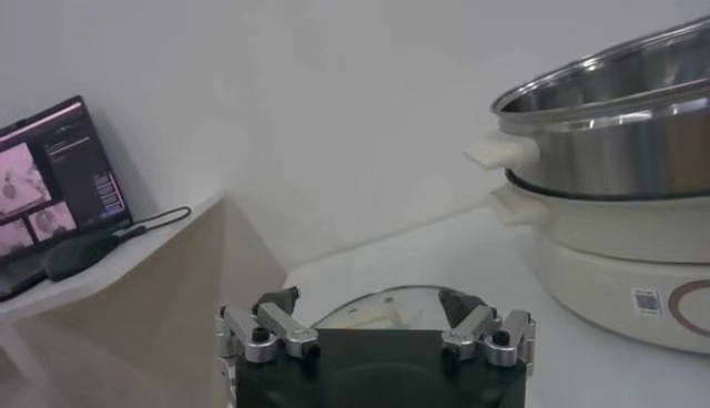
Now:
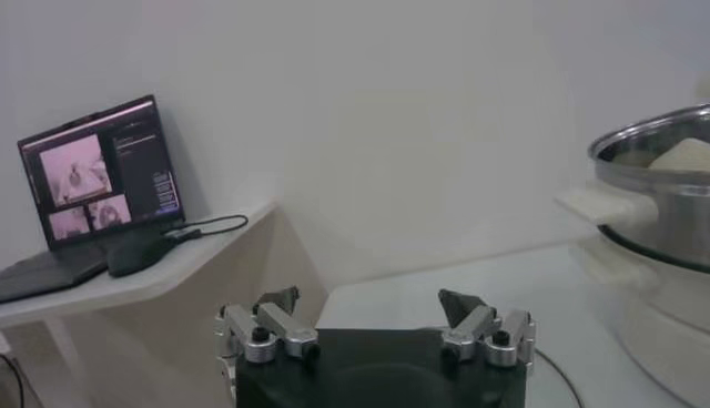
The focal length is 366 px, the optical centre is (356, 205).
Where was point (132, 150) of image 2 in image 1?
[66, 154]
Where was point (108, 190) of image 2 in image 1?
[46, 198]
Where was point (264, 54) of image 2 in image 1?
[191, 44]
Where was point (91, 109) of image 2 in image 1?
[17, 117]
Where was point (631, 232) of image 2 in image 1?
[523, 172]
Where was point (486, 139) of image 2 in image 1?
[417, 108]
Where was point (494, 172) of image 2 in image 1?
[428, 139]
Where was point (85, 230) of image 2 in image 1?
[29, 242]
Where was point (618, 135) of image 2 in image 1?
[519, 91]
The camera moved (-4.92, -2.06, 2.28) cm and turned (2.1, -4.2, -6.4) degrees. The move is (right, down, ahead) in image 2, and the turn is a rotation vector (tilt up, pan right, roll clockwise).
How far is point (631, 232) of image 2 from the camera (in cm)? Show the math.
Match in image 1: (523, 172)
Lens distortion: small
Without the rotation = (523, 172) rotated by (-2.1, 4.2, 6.4) degrees = (558, 205)
Shift in x = 558 - 631 = -73 px
Pixels from centre = 558 - 356 = 202 px
Depth = (focal length · move right - pixels from centre · move ahead) / shift = (366 · (-4.92) - 202 · 2.28) / (-73) = (-1800.72 - 460.56) / (-73) = -2261.28 / (-73) = 31.0 cm
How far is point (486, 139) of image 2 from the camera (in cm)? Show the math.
Match in image 1: (417, 108)
Lens distortion: small
Without the rotation = (417, 108) rotated by (-2.1, 4.2, 6.4) degrees = (454, 130)
Shift in x = 454 - 486 = -32 px
Pixels from centre = 454 - 356 = 98 px
Depth = (focal length · move right - pixels from centre · move ahead) / shift = (366 · (-4.92) - 98 · 2.28) / (-32) = (-1800.72 - 223.44) / (-32) = -2024.16 / (-32) = 63.3 cm
